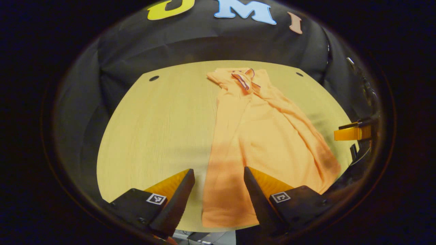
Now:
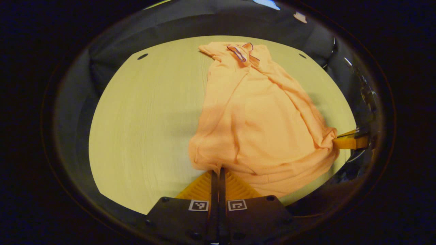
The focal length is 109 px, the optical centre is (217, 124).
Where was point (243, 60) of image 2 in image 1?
[246, 87]
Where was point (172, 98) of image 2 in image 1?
[185, 123]
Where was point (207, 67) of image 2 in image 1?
[216, 95]
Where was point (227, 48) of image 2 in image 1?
[232, 75]
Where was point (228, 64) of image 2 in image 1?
[233, 92]
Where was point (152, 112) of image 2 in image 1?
[167, 134]
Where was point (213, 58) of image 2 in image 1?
[220, 85]
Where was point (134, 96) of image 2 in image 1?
[148, 117]
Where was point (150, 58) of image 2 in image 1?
[161, 80]
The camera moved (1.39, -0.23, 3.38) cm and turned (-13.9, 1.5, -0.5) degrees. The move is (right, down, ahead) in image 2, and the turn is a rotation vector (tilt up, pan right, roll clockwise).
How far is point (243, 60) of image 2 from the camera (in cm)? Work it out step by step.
Same point in image 1: (246, 87)
Lens distortion: too large to triangulate
Estimated depth: about 23.0 cm
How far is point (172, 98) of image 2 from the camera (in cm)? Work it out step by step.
Same point in image 1: (185, 123)
Lens distortion: too large to triangulate
Estimated depth: about 21.7 cm
